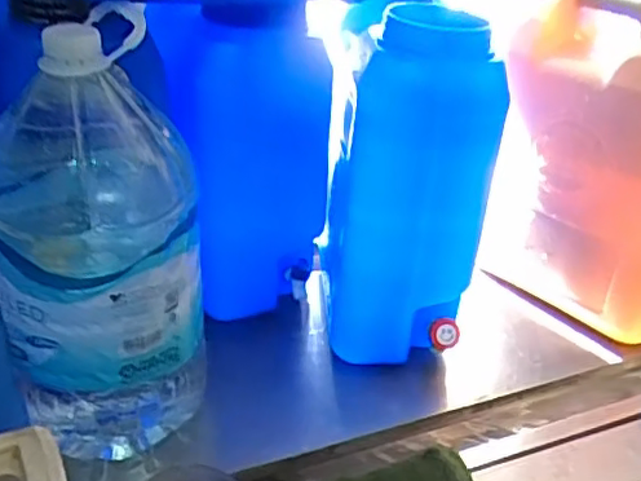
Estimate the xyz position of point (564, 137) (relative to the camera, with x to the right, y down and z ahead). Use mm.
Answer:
(328, -138, 968)

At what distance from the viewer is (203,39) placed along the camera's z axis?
0.85 metres

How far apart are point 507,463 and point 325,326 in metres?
0.33

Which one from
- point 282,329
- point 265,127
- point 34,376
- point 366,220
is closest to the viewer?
point 34,376

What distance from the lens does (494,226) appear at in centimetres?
110.3

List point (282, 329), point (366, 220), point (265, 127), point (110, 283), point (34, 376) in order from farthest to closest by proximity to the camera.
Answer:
point (282, 329) > point (265, 127) > point (366, 220) > point (34, 376) > point (110, 283)

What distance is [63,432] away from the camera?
75.9cm

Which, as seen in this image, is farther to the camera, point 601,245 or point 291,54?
point 601,245

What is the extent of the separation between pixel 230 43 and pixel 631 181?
539 mm

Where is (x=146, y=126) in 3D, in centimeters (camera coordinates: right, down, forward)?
(-15.7, -10.3, 66.3)

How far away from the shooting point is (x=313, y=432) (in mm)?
911

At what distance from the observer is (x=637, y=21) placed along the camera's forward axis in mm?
1122

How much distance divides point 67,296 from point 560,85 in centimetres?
65.5

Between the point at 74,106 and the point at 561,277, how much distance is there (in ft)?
2.24

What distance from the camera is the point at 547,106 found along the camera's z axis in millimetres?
939

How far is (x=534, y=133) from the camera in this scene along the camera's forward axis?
96.4 centimetres

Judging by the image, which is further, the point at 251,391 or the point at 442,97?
the point at 251,391

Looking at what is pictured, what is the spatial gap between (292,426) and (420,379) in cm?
17.7

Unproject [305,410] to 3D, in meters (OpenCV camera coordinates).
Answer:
(-0.019, 0.220, 0.935)

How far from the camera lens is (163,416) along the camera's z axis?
846mm

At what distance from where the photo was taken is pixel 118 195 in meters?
0.69

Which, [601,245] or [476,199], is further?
[601,245]

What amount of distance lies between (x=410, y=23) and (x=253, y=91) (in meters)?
0.21
